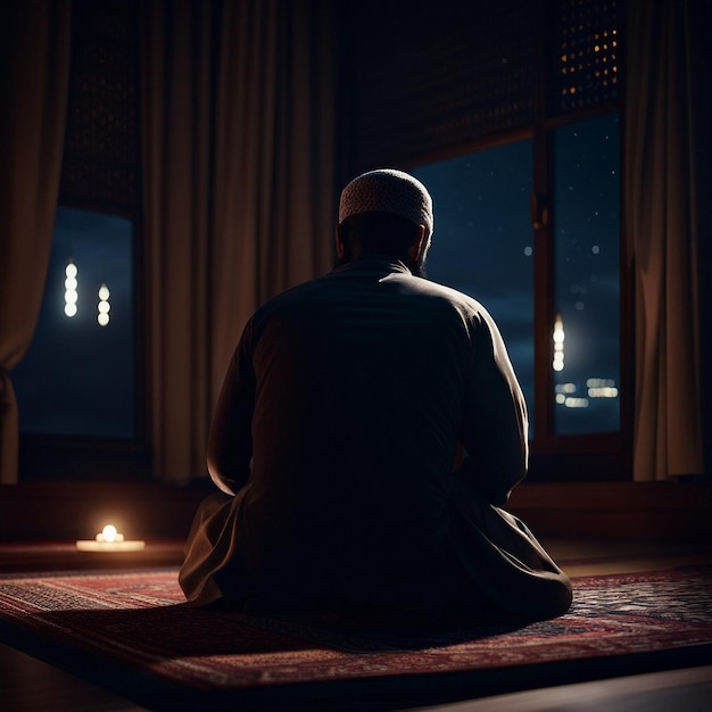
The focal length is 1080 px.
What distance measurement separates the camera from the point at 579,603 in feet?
7.84

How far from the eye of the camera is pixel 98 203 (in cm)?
546

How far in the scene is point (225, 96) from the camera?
18.5 ft

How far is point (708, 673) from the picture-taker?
1663 mm

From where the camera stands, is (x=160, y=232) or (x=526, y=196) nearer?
(x=160, y=232)

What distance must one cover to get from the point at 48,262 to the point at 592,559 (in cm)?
285

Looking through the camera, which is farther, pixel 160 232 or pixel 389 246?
pixel 160 232

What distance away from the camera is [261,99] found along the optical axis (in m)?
5.72

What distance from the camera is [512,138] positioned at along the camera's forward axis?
17.9 feet

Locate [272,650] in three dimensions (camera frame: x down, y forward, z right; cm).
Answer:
(46, 167, -13)

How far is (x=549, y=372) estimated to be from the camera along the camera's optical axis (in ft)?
16.8

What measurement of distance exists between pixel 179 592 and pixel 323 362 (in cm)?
109

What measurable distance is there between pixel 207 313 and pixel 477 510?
375 cm

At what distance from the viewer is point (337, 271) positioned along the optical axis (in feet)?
6.83

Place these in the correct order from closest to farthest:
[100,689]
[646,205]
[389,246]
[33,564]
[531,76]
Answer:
[100,689] → [389,246] → [33,564] → [646,205] → [531,76]

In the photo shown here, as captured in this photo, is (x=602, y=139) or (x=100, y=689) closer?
(x=100, y=689)

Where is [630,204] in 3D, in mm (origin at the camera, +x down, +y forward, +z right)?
(-650, 4621, 1175)

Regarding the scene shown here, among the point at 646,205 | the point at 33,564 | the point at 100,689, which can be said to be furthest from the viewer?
the point at 646,205

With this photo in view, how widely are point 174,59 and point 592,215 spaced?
3523mm

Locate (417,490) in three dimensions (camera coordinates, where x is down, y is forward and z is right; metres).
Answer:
(0.24, 1.90, 0.11)

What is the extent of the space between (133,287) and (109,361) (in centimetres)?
40

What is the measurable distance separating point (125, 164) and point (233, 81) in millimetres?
712

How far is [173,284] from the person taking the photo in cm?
547
